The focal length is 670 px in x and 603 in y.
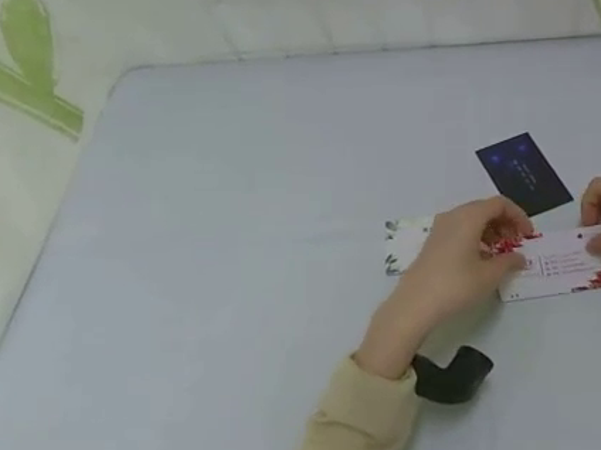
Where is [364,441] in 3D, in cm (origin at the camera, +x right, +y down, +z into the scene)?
(4.0, 13.8, 41.6)

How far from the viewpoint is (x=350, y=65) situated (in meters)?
0.68

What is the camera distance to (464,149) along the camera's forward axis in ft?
1.94

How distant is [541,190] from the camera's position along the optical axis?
1.777 ft

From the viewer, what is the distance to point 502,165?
570mm

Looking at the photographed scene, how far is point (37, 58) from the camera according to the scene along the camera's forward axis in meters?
0.67

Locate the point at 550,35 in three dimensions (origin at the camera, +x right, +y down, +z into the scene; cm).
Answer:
(24.4, -20.8, 61.7)

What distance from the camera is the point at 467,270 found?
1.462 ft

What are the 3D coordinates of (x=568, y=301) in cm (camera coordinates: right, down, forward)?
(20.1, 6.8, 49.2)

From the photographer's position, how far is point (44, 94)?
26.71 inches

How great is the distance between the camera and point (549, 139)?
56.8 centimetres

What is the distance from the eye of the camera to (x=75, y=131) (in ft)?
2.33

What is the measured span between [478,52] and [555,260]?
278mm
